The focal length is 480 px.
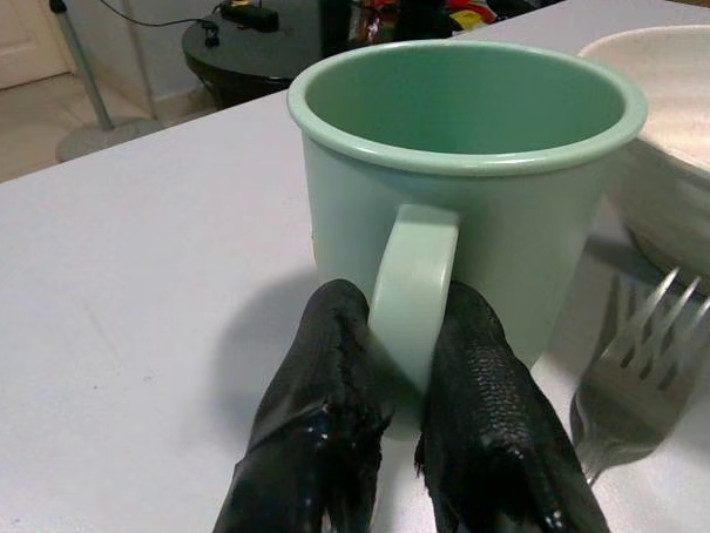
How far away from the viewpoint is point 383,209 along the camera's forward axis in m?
0.092

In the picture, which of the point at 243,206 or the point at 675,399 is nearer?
the point at 675,399

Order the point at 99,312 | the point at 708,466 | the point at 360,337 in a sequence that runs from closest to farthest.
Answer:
the point at 360,337 → the point at 708,466 → the point at 99,312

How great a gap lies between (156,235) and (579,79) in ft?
0.572

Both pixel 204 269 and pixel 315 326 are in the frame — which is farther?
pixel 204 269

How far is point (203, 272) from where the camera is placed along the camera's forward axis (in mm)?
193

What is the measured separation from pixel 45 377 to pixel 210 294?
0.203ft

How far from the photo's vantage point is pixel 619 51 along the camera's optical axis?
7.66 inches

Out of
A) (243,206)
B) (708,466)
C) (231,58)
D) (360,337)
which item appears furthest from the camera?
(231,58)

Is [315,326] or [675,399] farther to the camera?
[675,399]

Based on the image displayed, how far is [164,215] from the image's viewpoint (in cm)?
22.0

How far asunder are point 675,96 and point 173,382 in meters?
0.235

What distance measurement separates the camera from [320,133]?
0.095 m

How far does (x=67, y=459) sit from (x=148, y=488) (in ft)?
0.096

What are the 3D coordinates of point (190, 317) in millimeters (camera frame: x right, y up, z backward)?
(-61, -19, -178)

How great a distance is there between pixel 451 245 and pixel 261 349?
0.343 feet

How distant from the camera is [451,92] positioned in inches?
6.07

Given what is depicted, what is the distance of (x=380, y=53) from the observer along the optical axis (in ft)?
0.476

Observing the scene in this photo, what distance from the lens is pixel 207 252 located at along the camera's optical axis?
20.1 centimetres

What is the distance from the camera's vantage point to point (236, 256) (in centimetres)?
19.8

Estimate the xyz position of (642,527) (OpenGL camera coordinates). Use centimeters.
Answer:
(7.6, -6.9, -12.4)

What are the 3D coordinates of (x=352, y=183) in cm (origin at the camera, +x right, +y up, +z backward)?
(0.0, 1.6, -9.4)
